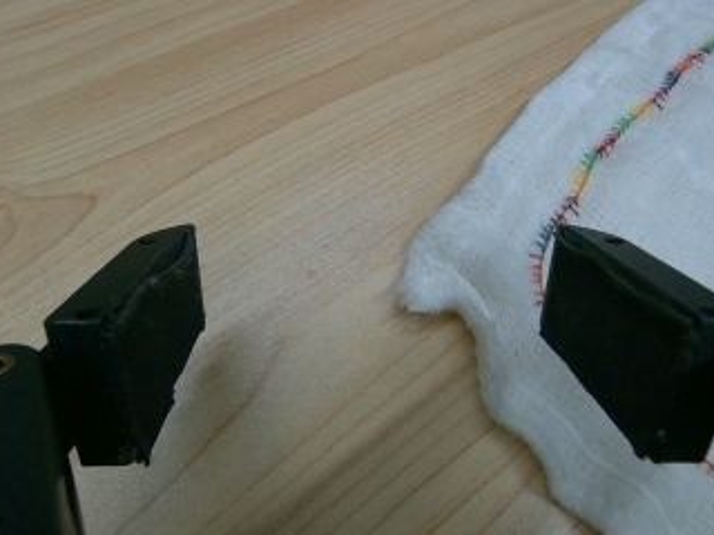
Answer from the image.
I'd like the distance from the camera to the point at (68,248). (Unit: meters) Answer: 0.116 meters
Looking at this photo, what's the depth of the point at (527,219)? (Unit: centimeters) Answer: 13.4 centimeters
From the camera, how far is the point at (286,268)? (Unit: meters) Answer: 0.119 meters
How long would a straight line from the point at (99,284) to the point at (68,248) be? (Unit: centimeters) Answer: 5.4 centimeters
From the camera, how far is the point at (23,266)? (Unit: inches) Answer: 4.4 inches
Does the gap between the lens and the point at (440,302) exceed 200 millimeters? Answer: no
